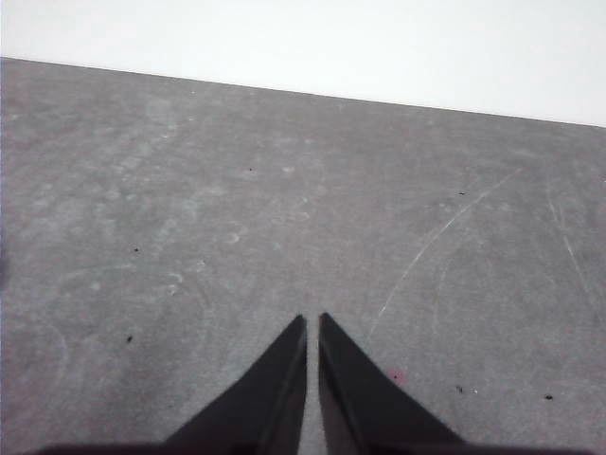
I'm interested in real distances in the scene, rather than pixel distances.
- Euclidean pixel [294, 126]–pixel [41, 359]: 410 mm
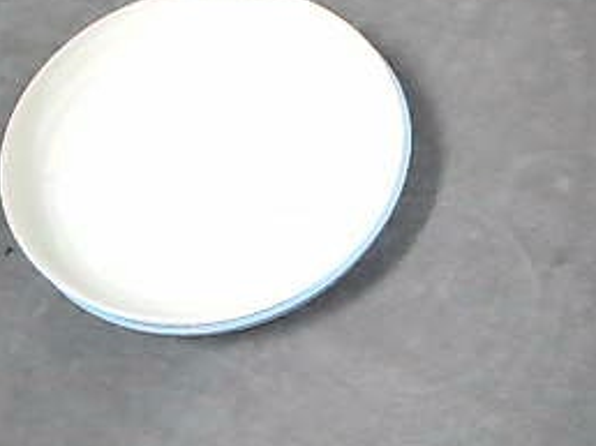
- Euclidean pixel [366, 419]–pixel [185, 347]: 95 mm
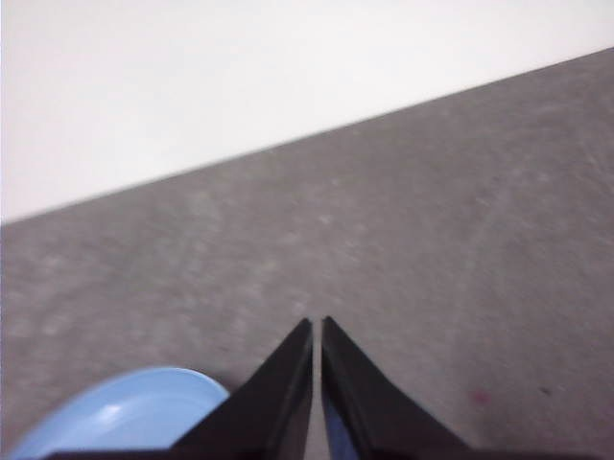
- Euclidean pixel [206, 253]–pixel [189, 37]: 339 mm
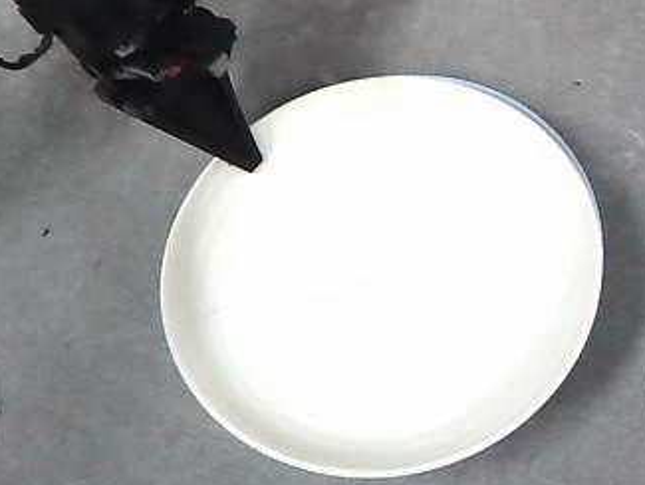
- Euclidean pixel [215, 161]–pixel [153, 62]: 98 mm
